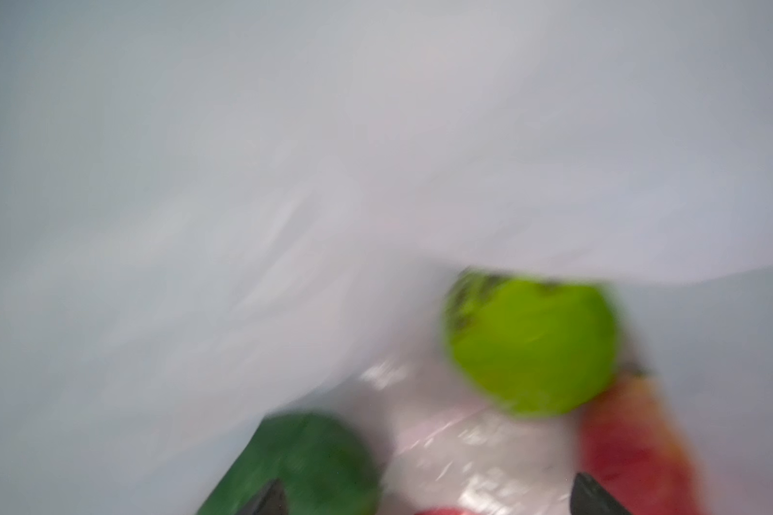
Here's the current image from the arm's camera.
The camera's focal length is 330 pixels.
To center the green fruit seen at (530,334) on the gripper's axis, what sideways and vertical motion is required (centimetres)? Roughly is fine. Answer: right 4, then up 2
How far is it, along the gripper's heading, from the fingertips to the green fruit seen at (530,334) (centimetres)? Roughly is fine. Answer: 4
